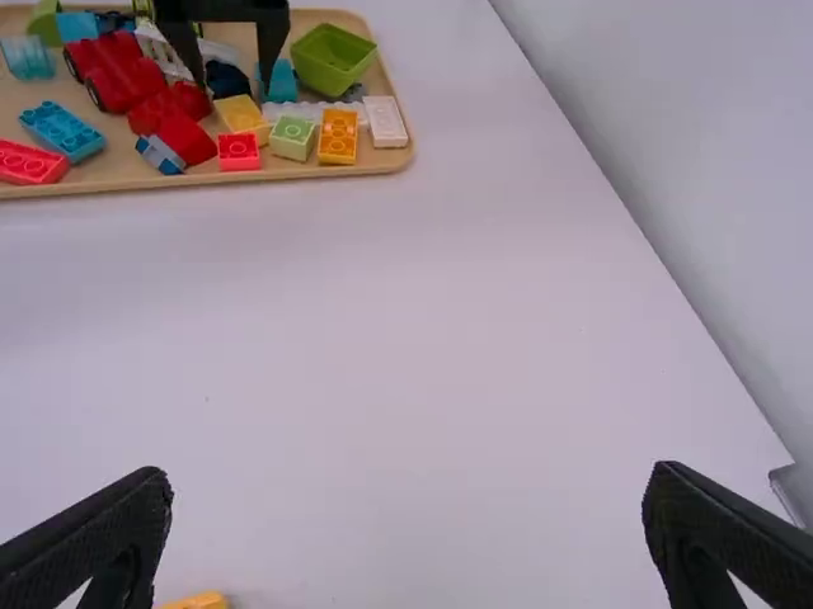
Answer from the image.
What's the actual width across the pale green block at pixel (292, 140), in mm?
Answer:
It measures about 37 mm.
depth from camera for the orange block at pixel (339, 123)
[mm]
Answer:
I'd estimate 450 mm.
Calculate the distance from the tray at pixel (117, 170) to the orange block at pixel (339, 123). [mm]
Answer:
Somewhere around 190 mm.
